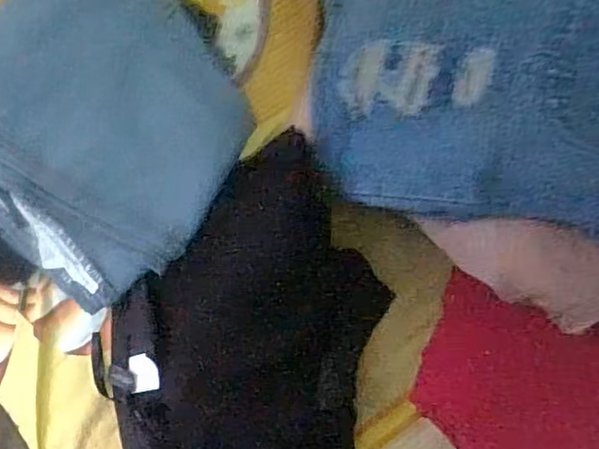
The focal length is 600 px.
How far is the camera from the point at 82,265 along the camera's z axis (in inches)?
18.06

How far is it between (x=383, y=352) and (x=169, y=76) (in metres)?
0.301

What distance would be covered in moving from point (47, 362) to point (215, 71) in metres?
0.294

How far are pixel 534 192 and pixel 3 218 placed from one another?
40.1 centimetres

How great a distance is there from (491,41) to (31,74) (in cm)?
33.4

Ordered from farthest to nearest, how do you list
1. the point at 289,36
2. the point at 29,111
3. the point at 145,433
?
the point at 289,36 > the point at 145,433 > the point at 29,111

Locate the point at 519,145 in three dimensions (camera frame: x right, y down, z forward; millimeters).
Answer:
(146, -52, 471)

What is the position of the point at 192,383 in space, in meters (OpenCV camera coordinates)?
(-0.094, 0.138, 0.504)

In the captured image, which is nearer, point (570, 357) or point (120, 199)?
point (120, 199)

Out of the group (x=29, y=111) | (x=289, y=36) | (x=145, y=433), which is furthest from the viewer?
(x=289, y=36)

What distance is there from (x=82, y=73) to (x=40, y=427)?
30.5cm

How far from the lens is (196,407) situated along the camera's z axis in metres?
0.503

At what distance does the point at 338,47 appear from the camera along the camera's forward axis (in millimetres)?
507

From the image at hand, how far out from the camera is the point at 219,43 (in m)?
0.586

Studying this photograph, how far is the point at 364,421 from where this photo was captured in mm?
540

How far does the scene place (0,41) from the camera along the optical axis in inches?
16.84

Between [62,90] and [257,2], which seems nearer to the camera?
[62,90]

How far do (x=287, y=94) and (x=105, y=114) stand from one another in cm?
18.7

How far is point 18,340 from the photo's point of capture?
19.18 inches

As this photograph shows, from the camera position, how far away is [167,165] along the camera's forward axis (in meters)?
0.490

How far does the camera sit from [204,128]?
0.513 m

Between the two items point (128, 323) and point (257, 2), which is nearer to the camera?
point (128, 323)

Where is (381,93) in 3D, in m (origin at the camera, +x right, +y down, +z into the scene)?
(0.055, -0.096, 0.487)
